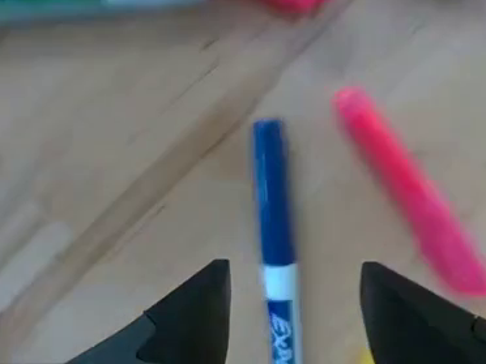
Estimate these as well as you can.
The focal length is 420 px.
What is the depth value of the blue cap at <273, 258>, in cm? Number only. 13.8
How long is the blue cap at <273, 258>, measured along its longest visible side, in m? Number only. 0.047
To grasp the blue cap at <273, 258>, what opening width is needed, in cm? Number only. 1.1
